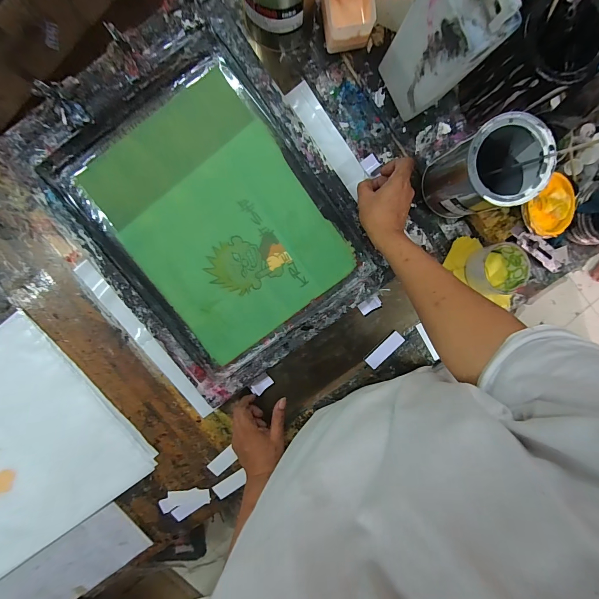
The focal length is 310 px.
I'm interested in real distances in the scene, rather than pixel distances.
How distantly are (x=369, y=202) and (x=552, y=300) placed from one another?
1437 millimetres

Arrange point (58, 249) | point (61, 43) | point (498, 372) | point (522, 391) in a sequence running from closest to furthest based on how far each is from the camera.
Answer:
1. point (522, 391)
2. point (498, 372)
3. point (58, 249)
4. point (61, 43)

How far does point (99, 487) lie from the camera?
1.945ft

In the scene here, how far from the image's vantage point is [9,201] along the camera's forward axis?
521 millimetres

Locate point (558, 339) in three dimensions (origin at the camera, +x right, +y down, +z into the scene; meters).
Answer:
(0.241, 0.037, 0.289)

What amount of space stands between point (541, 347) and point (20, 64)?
1867 mm

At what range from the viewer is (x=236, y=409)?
1.774 ft

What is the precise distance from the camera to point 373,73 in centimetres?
49.9

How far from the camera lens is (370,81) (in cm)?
50.2

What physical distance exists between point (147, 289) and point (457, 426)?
49.4cm

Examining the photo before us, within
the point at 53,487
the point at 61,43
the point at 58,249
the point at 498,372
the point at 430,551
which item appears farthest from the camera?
the point at 61,43

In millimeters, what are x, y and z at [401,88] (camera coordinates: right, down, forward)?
(153, -316, 465)

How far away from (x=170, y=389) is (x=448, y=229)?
22.87 inches

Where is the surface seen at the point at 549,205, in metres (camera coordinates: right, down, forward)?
(0.399, -0.151, 0.496)

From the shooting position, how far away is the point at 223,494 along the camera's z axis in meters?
0.61

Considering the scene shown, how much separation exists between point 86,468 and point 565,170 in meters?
1.02

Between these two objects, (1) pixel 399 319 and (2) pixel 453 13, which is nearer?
(2) pixel 453 13

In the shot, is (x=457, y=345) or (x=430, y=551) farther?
(x=457, y=345)

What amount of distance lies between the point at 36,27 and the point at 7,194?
1236 mm

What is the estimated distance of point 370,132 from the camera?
0.52 m

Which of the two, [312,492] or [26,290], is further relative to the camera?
[26,290]

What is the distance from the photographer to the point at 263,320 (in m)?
0.56

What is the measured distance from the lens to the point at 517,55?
0.38 m
